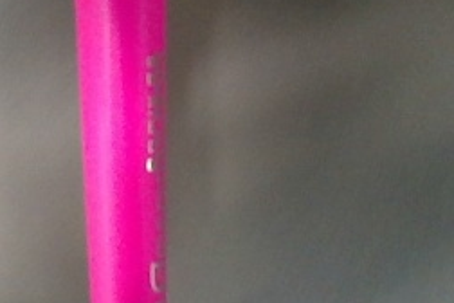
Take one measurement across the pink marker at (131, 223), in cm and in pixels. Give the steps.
Real span ≈ 1.5 cm
Opposite edges: (86, 223), (162, 223)
Apparent span = 162 - 86 = 76 px
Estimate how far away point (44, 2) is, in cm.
14.8
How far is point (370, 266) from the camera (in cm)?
18.1
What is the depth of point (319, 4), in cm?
15.2
